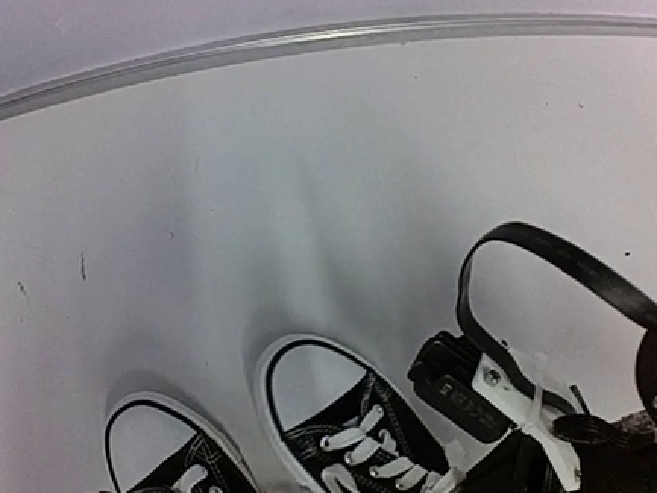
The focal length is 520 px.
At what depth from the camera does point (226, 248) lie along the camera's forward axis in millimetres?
409

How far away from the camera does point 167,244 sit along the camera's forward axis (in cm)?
41.0

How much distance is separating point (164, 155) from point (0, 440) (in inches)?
11.26

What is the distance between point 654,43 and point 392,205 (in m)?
0.418

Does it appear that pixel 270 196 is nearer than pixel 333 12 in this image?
Yes

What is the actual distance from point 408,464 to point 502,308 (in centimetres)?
15.6

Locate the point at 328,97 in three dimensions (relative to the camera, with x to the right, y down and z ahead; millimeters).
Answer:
(0, -138, 467)

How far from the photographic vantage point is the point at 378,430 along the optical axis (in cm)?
30.9

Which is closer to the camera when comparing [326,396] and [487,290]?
[326,396]

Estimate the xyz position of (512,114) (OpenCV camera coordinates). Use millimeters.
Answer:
(174, -127, 460)

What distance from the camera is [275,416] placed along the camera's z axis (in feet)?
1.082

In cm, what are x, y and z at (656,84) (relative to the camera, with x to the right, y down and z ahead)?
(36.9, -18.8, 48.5)

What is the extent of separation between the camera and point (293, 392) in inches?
13.28

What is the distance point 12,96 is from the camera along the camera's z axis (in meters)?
0.496

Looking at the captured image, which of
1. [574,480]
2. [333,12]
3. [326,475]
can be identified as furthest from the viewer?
[333,12]

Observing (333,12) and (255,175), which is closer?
(255,175)

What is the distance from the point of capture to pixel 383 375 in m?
0.369

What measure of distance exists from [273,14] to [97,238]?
0.282m

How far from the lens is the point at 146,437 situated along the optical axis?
1.023ft

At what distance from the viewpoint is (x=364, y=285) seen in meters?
0.396

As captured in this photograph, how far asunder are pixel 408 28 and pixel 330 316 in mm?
324

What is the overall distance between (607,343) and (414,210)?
7.72 inches

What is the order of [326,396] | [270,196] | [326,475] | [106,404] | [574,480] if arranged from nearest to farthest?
[574,480] → [326,475] → [326,396] → [106,404] → [270,196]
